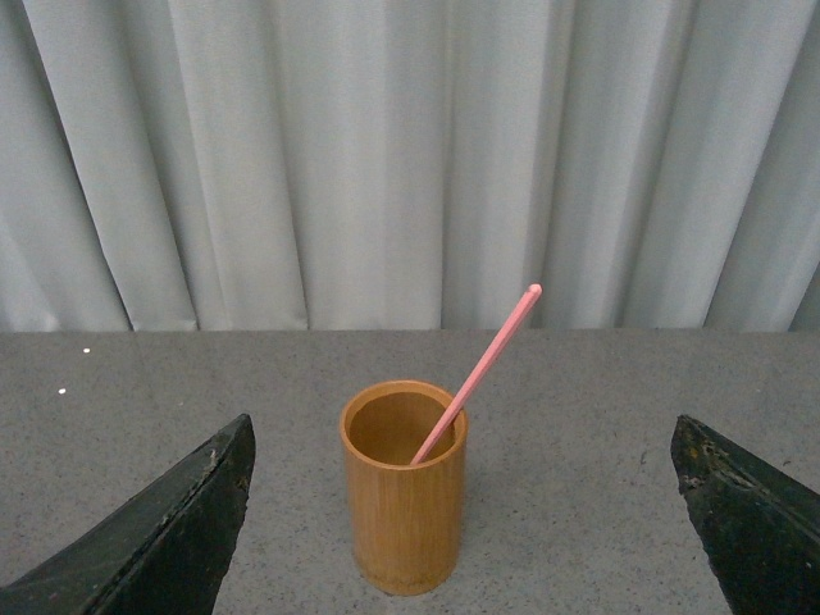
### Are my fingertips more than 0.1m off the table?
yep

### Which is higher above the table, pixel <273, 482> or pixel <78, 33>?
pixel <78, 33>

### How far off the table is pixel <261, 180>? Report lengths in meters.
about 0.193m

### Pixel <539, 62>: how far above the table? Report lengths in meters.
about 0.306m

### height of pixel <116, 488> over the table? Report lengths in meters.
about 0.000m

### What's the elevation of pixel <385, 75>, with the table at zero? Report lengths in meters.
about 0.296m

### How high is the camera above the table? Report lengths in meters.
about 0.350m

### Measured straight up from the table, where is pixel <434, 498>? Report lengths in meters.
about 0.097m

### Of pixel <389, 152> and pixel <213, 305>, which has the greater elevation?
pixel <389, 152>

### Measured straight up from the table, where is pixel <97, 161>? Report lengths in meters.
about 0.217m

